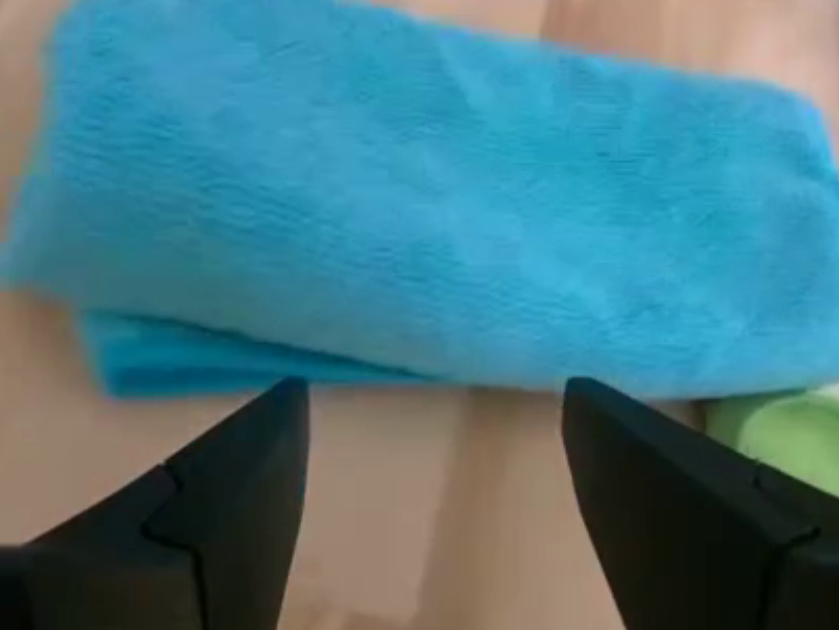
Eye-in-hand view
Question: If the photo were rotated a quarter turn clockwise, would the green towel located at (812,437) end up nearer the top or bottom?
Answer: bottom

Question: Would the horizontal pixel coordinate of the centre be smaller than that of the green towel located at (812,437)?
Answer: yes

